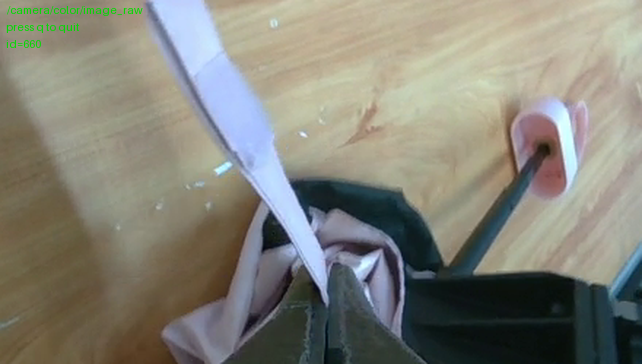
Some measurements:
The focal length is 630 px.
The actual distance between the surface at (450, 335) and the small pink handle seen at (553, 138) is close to 7.5in.
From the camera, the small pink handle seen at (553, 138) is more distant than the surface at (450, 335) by 5.9in.
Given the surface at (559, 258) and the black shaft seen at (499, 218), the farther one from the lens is the surface at (559, 258).
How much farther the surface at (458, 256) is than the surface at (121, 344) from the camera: 4.7in.
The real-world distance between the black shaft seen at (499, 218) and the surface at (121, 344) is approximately 8.1in.
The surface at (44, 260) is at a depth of 6.4in.
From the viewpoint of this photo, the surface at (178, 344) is 7.3in away.
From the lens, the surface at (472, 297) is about 8.3in away.
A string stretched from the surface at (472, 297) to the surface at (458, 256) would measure 3.6in.
